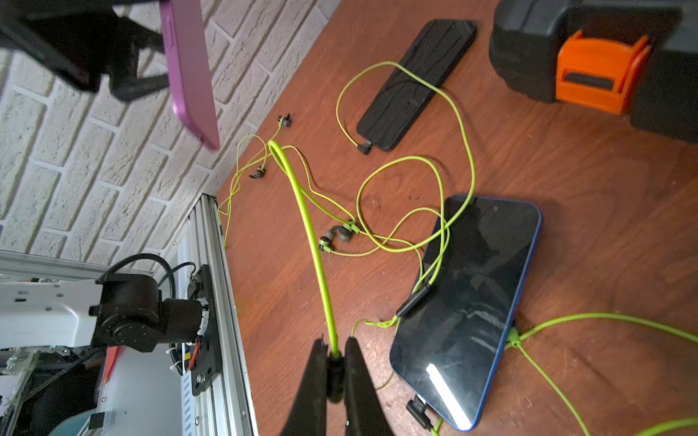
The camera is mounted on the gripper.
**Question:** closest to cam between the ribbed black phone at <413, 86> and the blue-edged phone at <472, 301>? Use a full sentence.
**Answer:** Comparing the ribbed black phone at <413, 86> and the blue-edged phone at <472, 301>, the smaller distance from the camera belongs to the blue-edged phone.

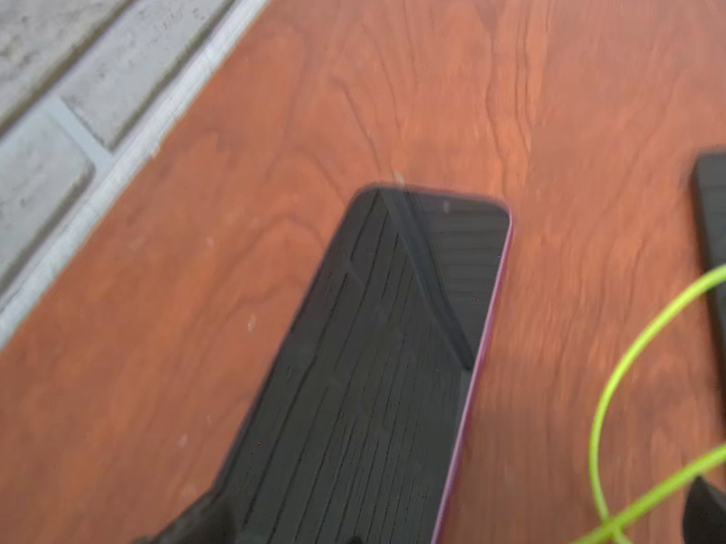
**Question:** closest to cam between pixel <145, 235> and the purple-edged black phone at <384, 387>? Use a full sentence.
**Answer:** Comparing pixel <145, 235> and the purple-edged black phone at <384, 387>, the smaller distance from the camera belongs to the purple-edged black phone at <384, 387>.

